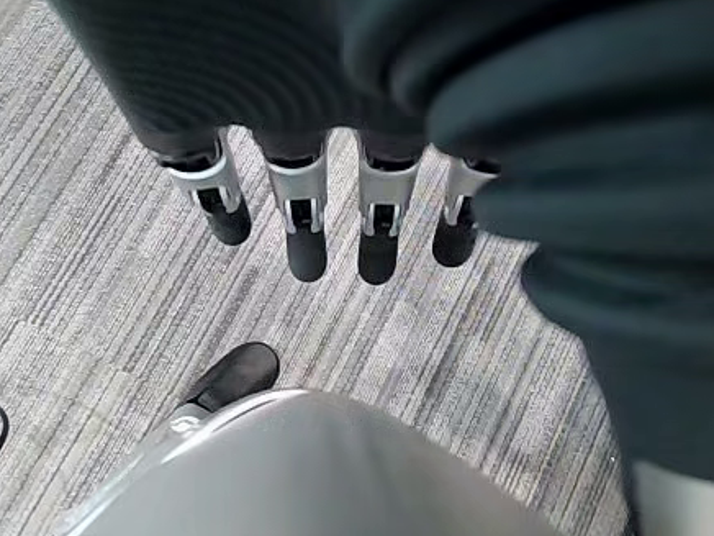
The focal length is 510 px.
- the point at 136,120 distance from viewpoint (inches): 4
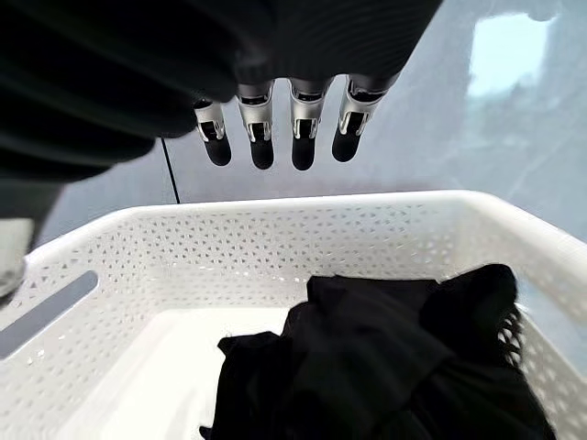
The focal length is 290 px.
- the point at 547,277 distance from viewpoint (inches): 6
